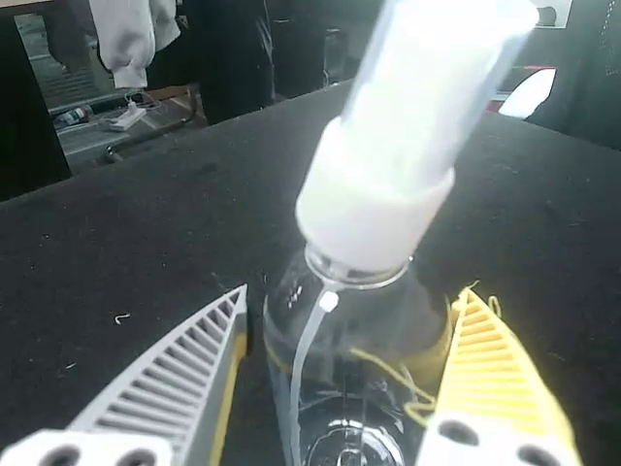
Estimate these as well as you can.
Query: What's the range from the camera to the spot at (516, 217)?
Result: 29.1 cm.
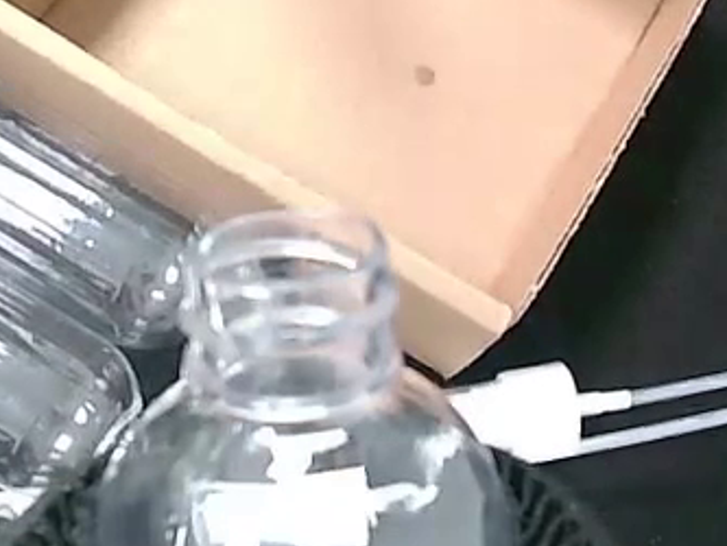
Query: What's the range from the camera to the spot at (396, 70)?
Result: 29.1 cm.
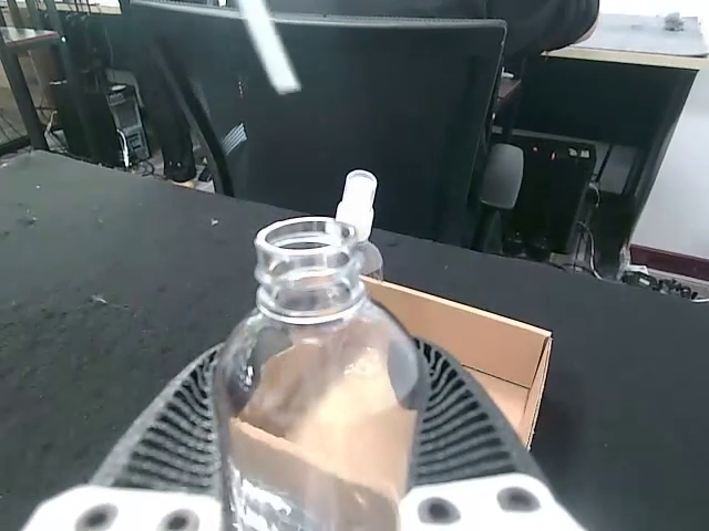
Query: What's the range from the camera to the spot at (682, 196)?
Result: 156.8 cm.
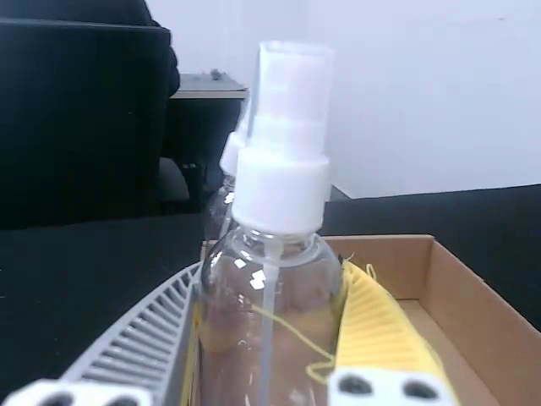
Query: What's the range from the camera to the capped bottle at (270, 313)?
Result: 9.7 cm.
